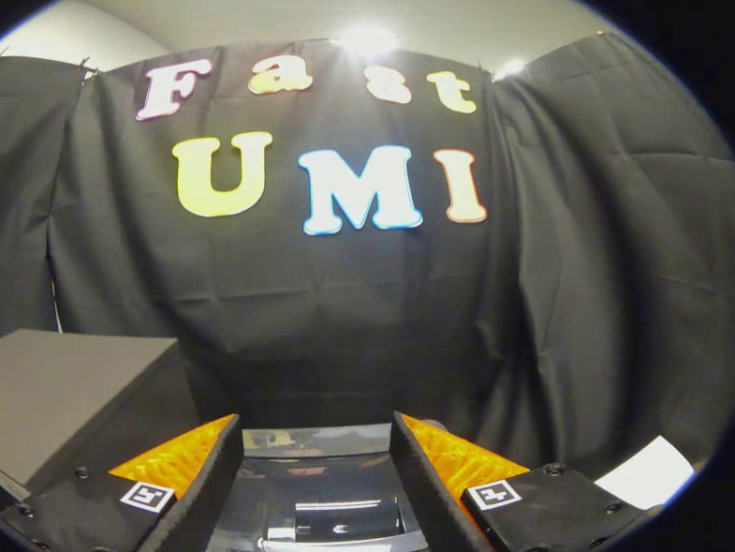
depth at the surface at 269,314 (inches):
34
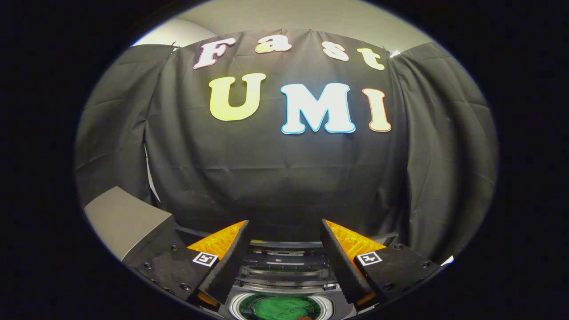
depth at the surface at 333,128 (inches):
26
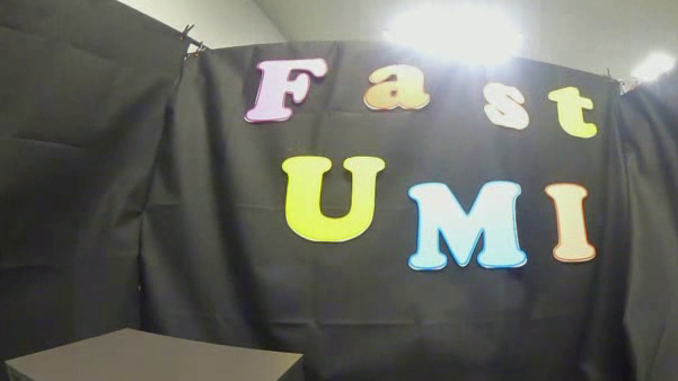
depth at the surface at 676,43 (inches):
67
